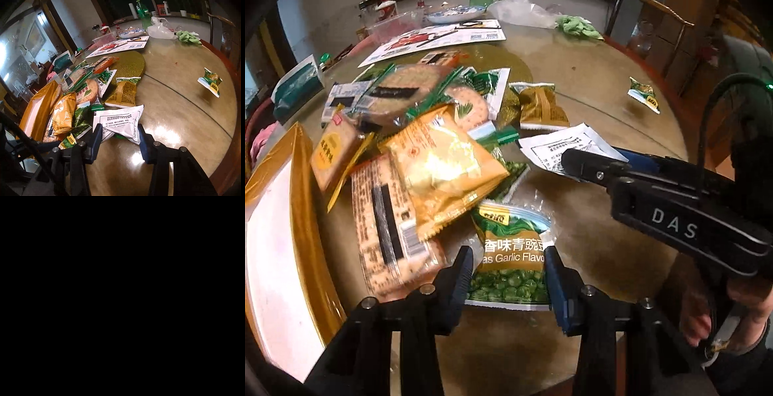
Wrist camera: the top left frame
Say which is nearer to the lens: the gold-and-green packet located at 124,93 or the white sachet located at 120,120.
the white sachet
Where along the depth axis is the gold glitter mat located at 131,63, counting from the camera?
approx. 10.2 inches
How far into the scene is point 100,59, counting from the camera?
approx. 11.5 inches
Is point 170,100 at less than 10 inches from the camera? True or false?
true
What distance is the printed sheet located at 120,46 from the camera at?
approx. 15.1 inches
If I drew a straight line from the gold glitter mat located at 131,63 to the white sachet located at 120,120, how long would it be?
approx. 7.6 inches
Would you say point 49,147 sits under 2 inches away from the camera? True or false?
false
Could you work out the distance between the gold-and-green packet located at 124,93 and the printed sheet located at 120,46?
approx. 13.2 inches
